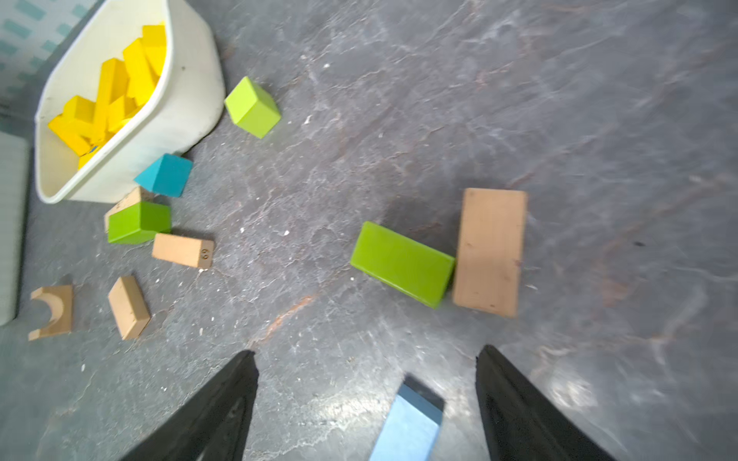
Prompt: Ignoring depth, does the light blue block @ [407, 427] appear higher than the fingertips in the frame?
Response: No.

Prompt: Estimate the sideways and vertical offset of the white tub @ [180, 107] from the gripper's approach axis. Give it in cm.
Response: Left by 16.8 cm and up by 7.1 cm.

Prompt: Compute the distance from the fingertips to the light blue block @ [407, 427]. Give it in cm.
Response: 9.3 cm.

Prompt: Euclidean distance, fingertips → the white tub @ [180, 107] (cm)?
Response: 26.2 cm.

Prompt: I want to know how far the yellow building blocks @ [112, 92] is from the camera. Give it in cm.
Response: 29.5 cm.

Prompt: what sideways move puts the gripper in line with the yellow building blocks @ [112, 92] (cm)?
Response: Left by 29.0 cm.

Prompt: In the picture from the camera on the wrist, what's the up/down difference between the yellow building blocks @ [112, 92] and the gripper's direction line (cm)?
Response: Up by 8.1 cm.

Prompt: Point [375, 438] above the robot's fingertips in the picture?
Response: No.

